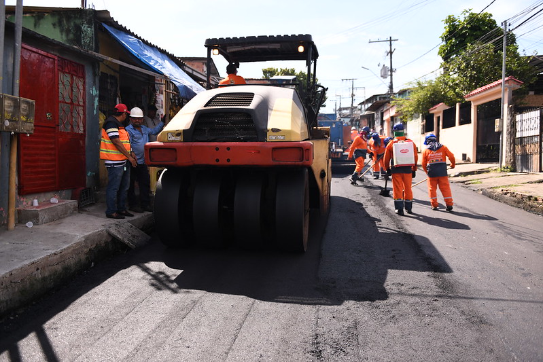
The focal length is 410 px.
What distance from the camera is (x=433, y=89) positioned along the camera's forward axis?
79.9 ft

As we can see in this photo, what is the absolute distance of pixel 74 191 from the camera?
243 inches

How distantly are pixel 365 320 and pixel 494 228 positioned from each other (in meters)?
4.25

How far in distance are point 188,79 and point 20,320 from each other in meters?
7.23

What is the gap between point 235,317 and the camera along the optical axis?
308 cm

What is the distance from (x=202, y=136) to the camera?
4504mm

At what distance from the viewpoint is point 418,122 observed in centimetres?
2761

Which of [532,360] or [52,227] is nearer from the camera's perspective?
[532,360]

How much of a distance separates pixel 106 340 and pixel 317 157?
3.22m

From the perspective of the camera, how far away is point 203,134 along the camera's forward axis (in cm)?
453

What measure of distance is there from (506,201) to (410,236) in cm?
481

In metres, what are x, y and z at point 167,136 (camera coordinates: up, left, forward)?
(0.49, 1.16, 4.55)

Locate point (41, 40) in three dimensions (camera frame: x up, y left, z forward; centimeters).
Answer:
(189, 310, 550)

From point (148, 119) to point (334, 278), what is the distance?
5081 millimetres

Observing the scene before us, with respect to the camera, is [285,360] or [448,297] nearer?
[285,360]

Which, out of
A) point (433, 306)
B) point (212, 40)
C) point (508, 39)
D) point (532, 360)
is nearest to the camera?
point (532, 360)

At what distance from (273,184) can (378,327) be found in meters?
2.21

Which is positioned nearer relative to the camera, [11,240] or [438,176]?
[11,240]

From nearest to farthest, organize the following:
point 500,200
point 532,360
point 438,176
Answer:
point 532,360 → point 438,176 → point 500,200

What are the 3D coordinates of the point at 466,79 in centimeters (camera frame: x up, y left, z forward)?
(494, -944, 1978)

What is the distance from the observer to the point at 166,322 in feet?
9.80

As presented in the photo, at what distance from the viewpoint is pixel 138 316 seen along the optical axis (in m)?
3.11

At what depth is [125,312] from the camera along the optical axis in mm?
3201
